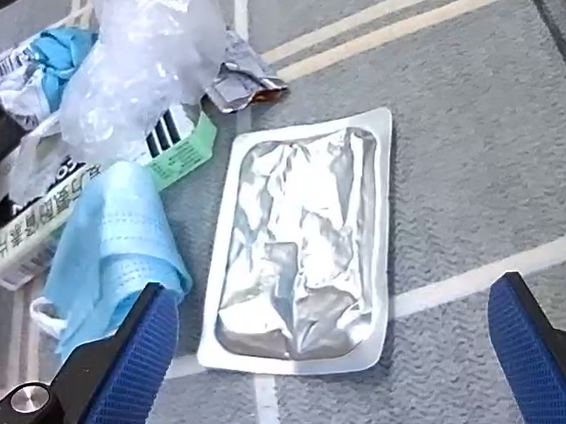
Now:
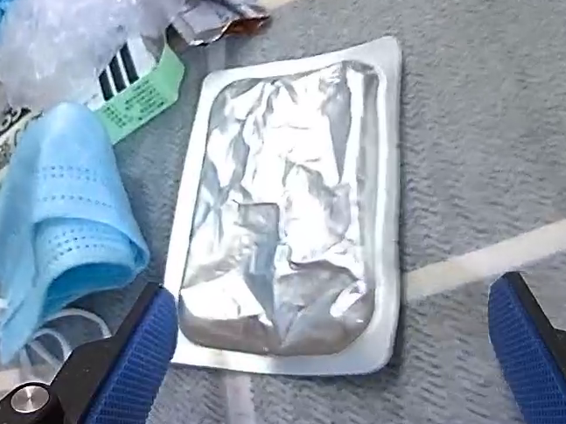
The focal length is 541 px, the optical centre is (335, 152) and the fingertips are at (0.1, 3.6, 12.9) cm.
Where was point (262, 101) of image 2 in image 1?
[283, 161]
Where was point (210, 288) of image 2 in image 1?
[242, 308]
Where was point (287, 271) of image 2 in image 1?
[303, 295]
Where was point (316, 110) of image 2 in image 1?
[325, 168]
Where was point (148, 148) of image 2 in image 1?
[188, 196]
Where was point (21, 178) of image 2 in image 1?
[85, 222]
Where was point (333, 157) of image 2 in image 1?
[339, 206]
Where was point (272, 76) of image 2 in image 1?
[290, 139]
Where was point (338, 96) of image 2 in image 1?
[343, 157]
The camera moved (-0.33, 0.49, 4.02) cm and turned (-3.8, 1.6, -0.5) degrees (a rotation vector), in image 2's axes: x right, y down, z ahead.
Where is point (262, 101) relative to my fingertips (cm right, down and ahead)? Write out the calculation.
Match in image 1: (283, 161)
Lens distortion: small
With the camera's turn undone = (283, 161) rotated by (3.8, -1.6, 0.5) degrees = (268, 125)
Disparity in y = 125 - 101 = 24 px
Pixels from centre = 125 - 152 = -27 px
Depth = (focal length * move down - pixels from centre * move ahead) / disparity = (541 * 0.49 - (-27) * 4.02) / 24 = (265.09 - (-108.54)) / 24 = 373.63 / 24 = 15.6 cm
Right of the camera = (x - centre x) * depth / focal length = (262 - 335) * 15.6 / 541 = -2.1 cm
Down from the camera = (y - centre y) * depth / focal length = (101 - 152) * 15.6 / 541 = -1.5 cm
Offset = (right, down, depth) - fingertips = (-2.1, -1.5, 15.6) - (0.1, 3.6, 12.9) = (-2.2, -5.1, 2.7) cm
Would closing now pinch that exact spot? no
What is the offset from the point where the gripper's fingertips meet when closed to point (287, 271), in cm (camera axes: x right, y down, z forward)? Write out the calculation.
Match in image 1: (303, 295)
Lens distortion: too large to triangulate
Estimated depth: about 13.0 cm
Right of the camera = (x - centre x) * depth / focal length = (287 - 335) * 13.0 / 541 = -1.2 cm
Down from the camera = (y - centre y) * depth / focal length = (271 - 152) * 13.0 / 541 = 2.9 cm
Offset = (right, down, depth) - fingertips = (-1.2, 2.9, 13.0) - (0.1, 3.6, 12.9) = (-1.3, -0.7, 0.1) cm
Would closing now pinch that exact spot? yes
